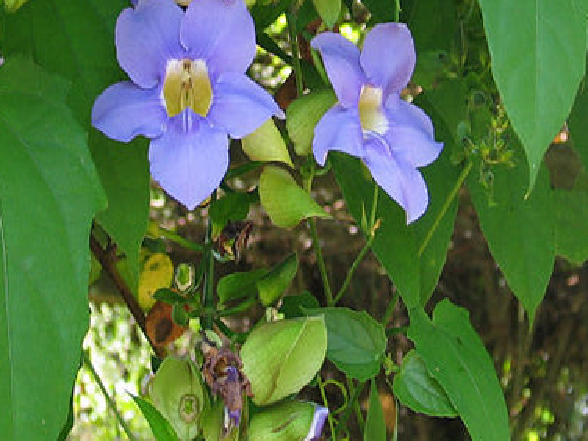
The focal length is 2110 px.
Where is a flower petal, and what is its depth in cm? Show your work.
Position in the image: (190, 158)
Edge pixels: (186, 207), (193, 113)
Size in pixels = sqrt((193 - 186)**2 + (207 - 113)**2) = 94 px
Physical size ~ 3.6 cm
Distance = focal length * physical size / size in pixels = 2110 * 3.6 / 94 = 80.8 cm
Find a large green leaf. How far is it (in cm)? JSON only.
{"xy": [535, 33], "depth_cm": 79.2}
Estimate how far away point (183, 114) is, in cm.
80.6
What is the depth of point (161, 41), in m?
0.815
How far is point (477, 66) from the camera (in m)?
0.925
